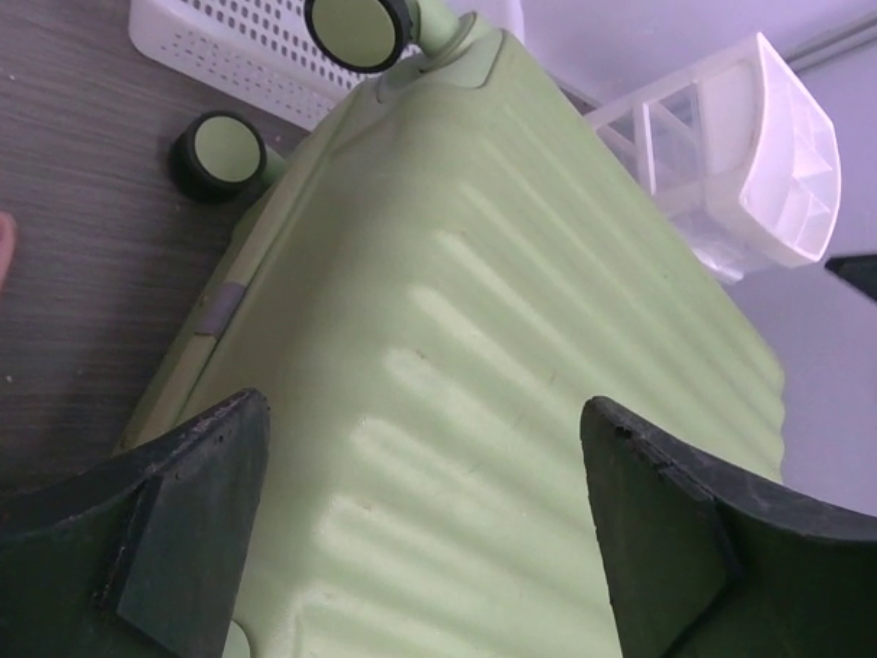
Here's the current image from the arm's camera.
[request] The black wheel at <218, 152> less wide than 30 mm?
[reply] Nope
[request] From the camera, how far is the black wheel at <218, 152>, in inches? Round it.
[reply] 16 in
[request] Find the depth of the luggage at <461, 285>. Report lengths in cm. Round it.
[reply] 26 cm
